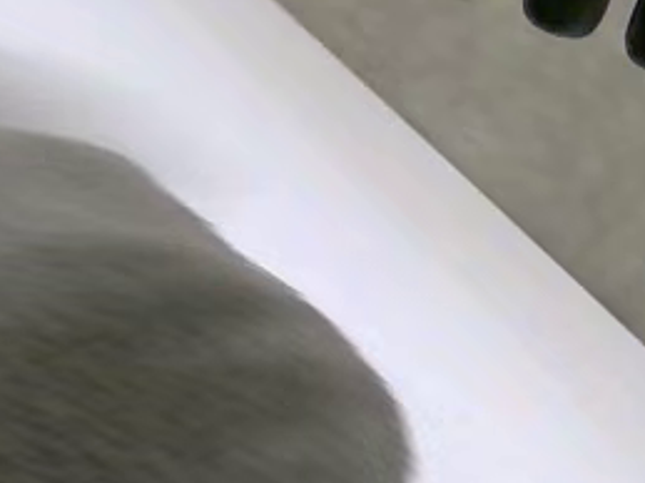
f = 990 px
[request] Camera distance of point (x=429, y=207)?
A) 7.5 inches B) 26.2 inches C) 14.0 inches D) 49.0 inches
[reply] B) 26.2 inches
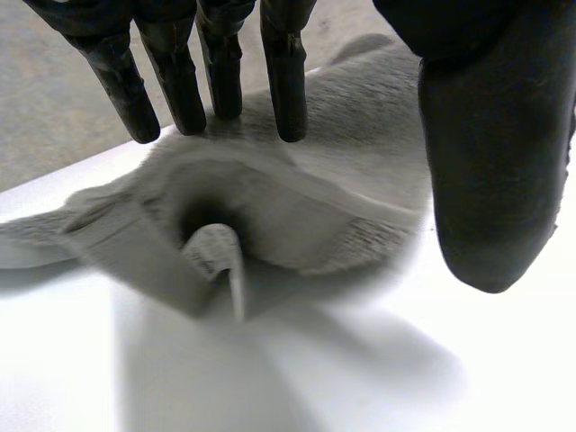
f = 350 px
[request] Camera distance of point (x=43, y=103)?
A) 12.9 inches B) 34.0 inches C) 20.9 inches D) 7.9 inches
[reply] C) 20.9 inches
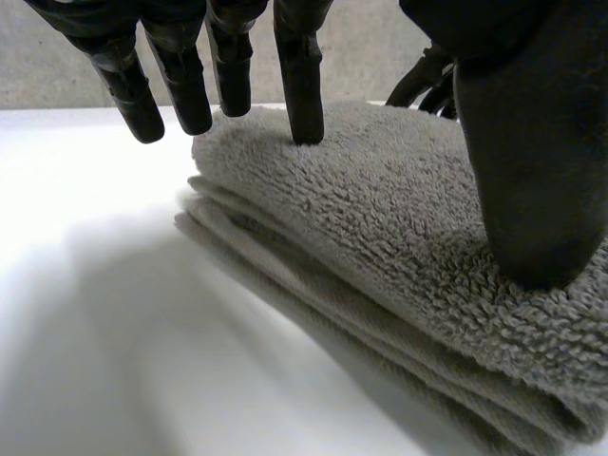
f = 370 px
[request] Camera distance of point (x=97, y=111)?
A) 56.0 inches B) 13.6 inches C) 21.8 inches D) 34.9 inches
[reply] C) 21.8 inches
